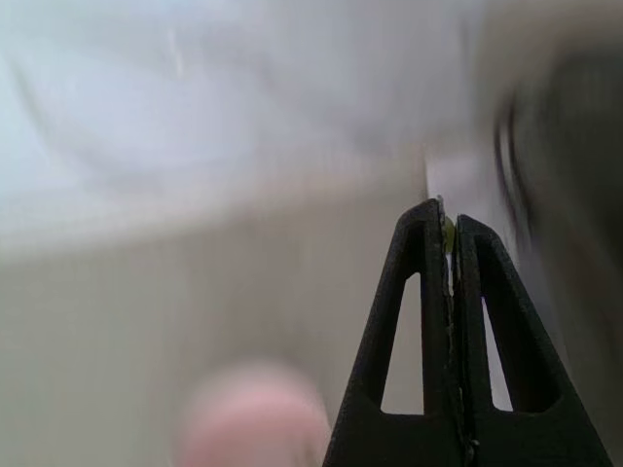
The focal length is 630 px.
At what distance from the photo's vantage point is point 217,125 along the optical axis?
0.702 metres

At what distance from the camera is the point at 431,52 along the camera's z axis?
0.673 meters

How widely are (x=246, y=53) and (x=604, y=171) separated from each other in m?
0.384

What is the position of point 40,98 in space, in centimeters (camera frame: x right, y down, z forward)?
(-26.4, -13.2, 65.8)

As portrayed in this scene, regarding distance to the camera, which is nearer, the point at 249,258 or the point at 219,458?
the point at 219,458

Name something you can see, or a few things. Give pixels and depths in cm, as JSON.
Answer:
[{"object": "pink bowl", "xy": [252, 449], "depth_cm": 53.2}]

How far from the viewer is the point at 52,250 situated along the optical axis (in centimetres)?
78.0

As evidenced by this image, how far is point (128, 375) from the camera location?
62.4cm

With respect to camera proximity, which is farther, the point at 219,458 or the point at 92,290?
the point at 92,290

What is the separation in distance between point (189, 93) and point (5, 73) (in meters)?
0.168

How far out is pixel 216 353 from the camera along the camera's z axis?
62.5 cm

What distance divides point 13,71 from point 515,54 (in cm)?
51.1

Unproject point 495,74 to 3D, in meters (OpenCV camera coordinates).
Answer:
(0.209, -0.180, 0.700)

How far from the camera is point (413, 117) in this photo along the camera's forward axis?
0.725m

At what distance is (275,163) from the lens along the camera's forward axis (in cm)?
74.5

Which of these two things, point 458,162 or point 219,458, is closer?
point 219,458

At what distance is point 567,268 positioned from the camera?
0.396 m

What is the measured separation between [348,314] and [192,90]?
27.9 centimetres
